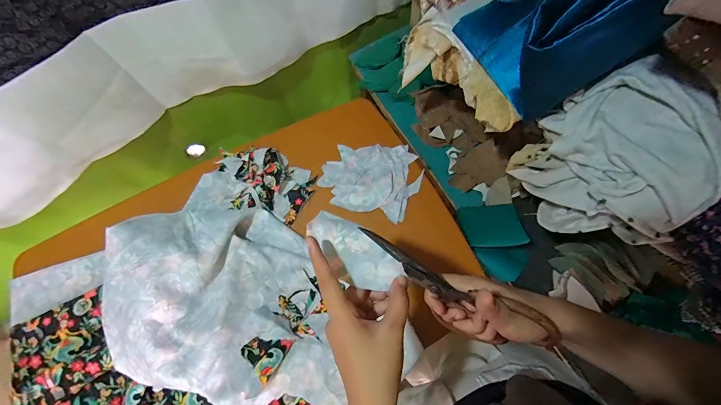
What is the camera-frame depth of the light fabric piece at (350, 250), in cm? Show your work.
Edge pixels: (312, 219), (389, 288)
Real span parallel to the image plane: about 9.9 cm
Span in pixels = sqrt((389 - 312)^2 + (288 - 219)^2) = 103 px
Focal length: about 310 px
Distance = focal length * real span / span in pixels = 310 * 9.9 / 103 = 29.8 cm
